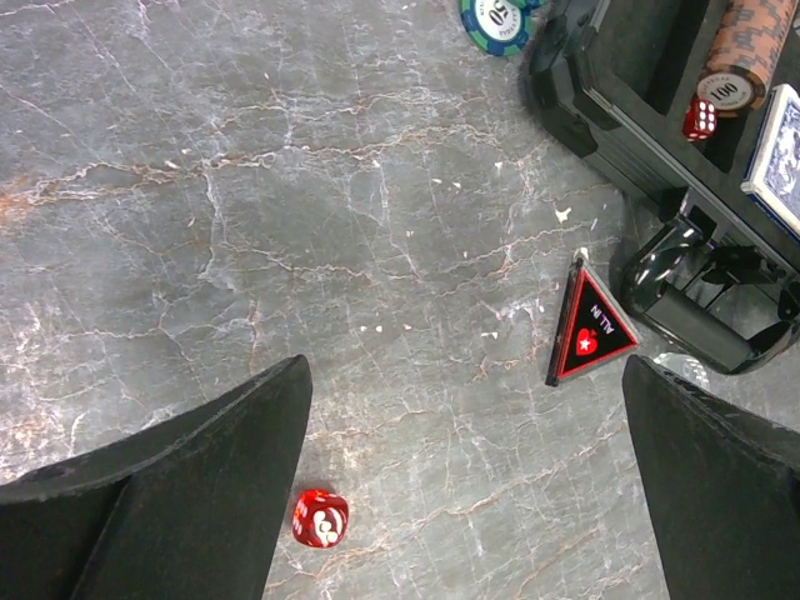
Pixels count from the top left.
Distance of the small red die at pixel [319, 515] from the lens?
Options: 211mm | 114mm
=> 211mm
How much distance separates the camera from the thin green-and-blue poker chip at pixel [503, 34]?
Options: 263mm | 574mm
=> 263mm
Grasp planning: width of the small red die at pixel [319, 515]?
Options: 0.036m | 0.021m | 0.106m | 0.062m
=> 0.021m
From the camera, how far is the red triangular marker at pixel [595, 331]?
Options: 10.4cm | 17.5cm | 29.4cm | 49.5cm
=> 29.4cm
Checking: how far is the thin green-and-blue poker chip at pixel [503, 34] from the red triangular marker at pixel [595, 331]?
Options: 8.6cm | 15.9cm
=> 15.9cm
